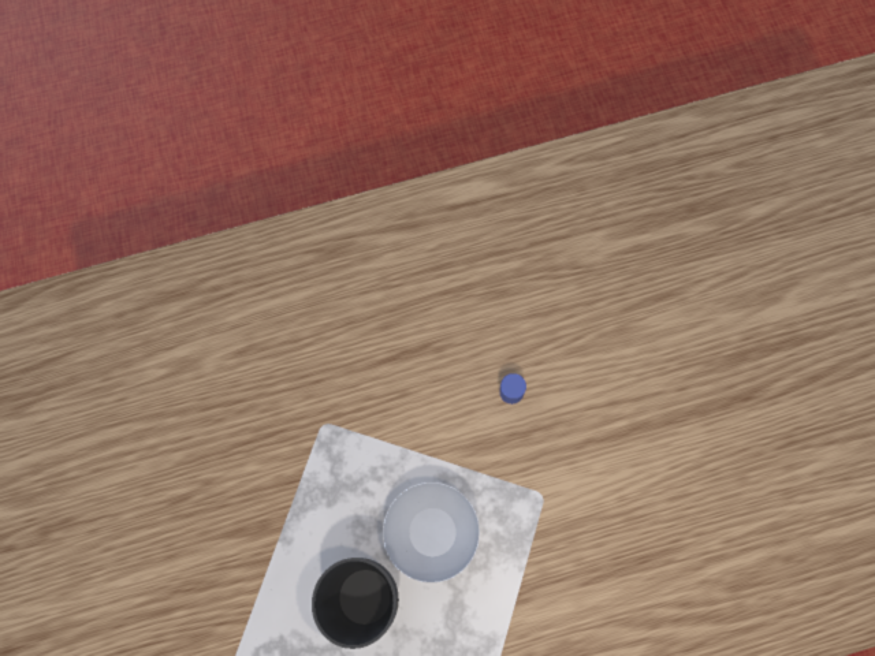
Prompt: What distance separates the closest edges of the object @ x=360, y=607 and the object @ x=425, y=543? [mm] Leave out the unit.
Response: 10

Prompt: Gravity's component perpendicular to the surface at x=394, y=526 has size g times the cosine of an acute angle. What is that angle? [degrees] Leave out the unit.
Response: 54

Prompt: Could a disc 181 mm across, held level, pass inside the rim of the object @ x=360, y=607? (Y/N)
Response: N

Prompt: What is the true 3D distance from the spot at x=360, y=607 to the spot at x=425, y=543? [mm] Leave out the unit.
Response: 113

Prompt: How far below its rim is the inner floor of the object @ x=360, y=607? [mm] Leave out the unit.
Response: 94

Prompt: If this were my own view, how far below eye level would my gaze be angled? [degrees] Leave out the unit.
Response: 73

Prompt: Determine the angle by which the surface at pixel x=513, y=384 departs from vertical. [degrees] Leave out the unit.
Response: 90

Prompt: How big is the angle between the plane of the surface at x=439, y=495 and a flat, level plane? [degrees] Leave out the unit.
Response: 53

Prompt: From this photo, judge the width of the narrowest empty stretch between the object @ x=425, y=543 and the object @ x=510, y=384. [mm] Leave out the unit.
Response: 136

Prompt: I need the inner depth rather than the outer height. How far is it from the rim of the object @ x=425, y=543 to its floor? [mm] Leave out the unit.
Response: 40

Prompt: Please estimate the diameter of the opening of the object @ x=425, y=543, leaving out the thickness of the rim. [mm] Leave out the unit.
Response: 117

